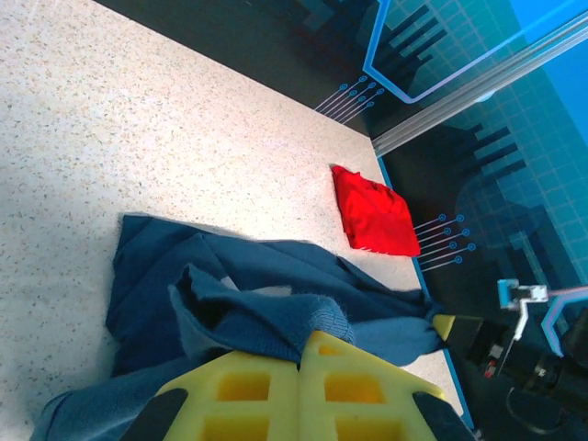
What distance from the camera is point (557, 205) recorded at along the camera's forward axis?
73.2 cm

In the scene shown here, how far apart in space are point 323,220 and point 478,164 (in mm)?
443

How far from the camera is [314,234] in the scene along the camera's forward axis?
623 mm

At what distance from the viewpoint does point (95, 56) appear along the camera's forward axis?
1.429 feet

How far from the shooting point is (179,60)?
21.48 inches

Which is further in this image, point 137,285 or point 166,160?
point 166,160

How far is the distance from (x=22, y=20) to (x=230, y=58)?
11.80 inches

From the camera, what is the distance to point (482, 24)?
68.2cm

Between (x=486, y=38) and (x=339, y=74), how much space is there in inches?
12.15

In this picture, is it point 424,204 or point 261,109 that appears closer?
point 261,109

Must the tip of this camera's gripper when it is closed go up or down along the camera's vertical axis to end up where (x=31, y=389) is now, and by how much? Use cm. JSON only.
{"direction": "down", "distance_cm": 9.7}

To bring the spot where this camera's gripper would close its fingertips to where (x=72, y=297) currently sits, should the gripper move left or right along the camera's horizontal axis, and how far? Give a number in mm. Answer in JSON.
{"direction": "left", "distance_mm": 200}

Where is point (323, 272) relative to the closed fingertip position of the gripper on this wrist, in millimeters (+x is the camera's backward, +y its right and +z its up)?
(-436, 43, -43)

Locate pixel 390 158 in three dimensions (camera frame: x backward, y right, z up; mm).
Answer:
(-999, 268, 172)

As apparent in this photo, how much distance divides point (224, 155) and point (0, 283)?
319 mm

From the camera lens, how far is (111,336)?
0.328m

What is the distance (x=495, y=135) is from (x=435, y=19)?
0.324 metres

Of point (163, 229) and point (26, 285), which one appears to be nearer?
point (26, 285)

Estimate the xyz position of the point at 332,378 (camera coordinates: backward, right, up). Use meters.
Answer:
(-0.069, 0.007, -0.031)

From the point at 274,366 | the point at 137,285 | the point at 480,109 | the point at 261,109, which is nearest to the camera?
the point at 274,366

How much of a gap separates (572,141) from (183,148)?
2.512ft

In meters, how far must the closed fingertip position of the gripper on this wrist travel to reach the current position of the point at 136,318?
0.280

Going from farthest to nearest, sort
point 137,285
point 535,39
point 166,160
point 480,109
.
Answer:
1. point 480,109
2. point 535,39
3. point 166,160
4. point 137,285

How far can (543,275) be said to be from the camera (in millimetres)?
735

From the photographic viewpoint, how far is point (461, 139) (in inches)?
34.38

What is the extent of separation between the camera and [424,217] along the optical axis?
36.18 inches

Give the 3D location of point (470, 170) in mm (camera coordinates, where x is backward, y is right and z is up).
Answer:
(-853, 424, 119)
